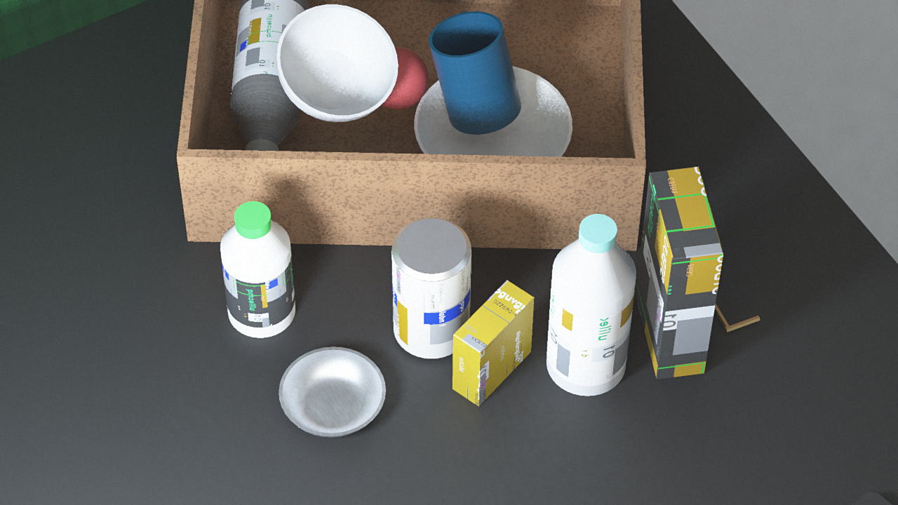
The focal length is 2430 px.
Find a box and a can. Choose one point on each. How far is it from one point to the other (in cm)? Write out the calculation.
Box: at (492, 343), depth ~ 201.3 cm
Can: at (430, 285), depth ~ 200.4 cm
Offset across the image ~ 7.0 cm
Depth offset = 201.3 - 200.4 = 0.9 cm
Distance = sqrt(offset across the image**2 + depth offset**2) = sqrt(7.0**2 + 0.9**2) = 7.1 cm
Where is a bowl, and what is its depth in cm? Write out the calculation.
Position in the image: (336, 63)
Opposite edges: (276, 63), (397, 63)
Size in pixels = 397 - 276 = 121 px
Real size ~ 10.8 cm
Distance = focal length * real size / size in pixels = 2430 * 10.8 / 121 = 216.9 cm
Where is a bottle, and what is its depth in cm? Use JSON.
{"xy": [259, 75], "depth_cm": 219.8}
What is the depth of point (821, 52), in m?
3.182
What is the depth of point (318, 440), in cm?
204.5
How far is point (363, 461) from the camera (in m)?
2.033
